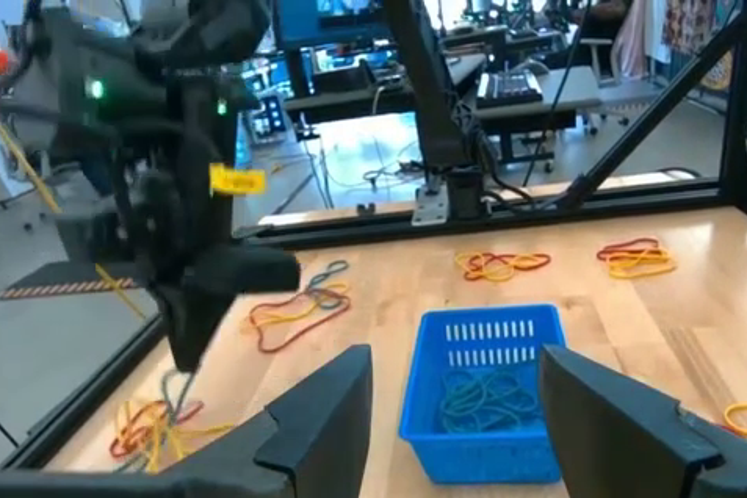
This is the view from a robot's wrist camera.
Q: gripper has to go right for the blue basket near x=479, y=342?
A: Yes
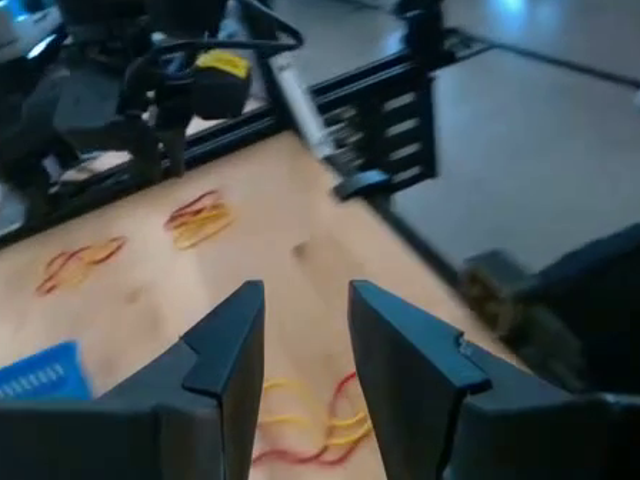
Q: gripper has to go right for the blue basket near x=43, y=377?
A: No
